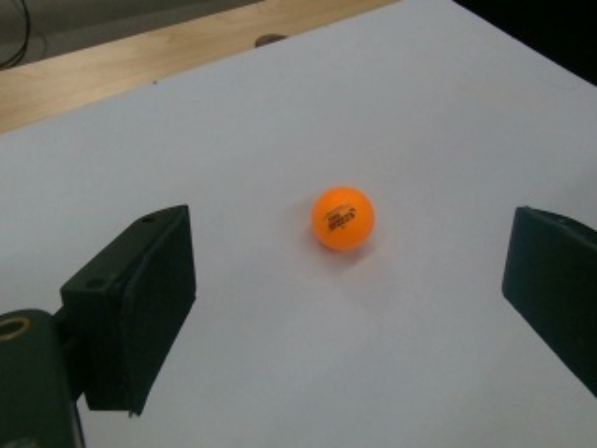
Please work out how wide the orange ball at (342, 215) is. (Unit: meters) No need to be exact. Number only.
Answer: 0.04
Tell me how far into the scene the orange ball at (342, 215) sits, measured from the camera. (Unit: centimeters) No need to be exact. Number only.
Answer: 24
